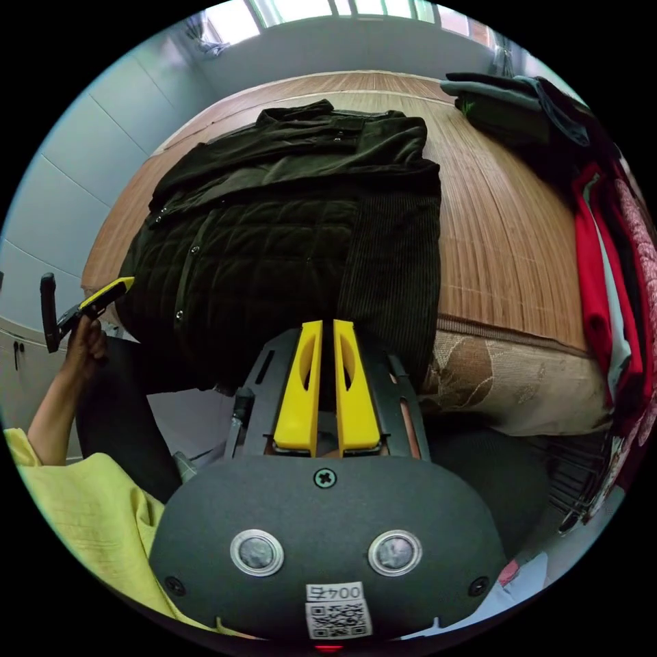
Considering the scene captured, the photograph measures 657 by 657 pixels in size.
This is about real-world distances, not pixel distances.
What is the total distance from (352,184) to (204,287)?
0.798 ft

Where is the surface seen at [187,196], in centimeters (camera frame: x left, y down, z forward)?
(29.2, -28.0, 26.6)

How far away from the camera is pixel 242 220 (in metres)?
0.227

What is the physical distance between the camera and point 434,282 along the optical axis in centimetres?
17.3

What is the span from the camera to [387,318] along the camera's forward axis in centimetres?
17.3

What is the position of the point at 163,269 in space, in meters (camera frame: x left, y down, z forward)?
(0.289, -0.111, 0.247)

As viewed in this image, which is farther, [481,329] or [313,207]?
[313,207]

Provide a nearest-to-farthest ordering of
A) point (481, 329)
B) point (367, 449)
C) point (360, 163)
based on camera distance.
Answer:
point (367, 449), point (481, 329), point (360, 163)

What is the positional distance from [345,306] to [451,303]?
11.5cm

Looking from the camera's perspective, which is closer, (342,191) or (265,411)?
(265,411)

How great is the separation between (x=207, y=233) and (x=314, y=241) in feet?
0.577

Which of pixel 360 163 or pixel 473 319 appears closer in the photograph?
pixel 473 319

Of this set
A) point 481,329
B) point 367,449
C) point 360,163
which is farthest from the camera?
point 360,163

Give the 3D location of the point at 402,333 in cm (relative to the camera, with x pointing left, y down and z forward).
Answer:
(-6.9, 0.1, 16.9)

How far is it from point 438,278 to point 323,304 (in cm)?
12.3

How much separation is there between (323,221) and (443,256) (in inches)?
5.89

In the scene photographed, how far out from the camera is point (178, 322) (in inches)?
8.78

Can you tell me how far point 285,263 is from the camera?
0.202m

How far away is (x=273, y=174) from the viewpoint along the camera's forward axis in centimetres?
23.4

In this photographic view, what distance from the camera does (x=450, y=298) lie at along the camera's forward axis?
0.585 feet

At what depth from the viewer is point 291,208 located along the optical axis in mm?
219

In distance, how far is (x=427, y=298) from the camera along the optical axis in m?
0.173

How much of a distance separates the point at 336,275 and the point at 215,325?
0.156 m
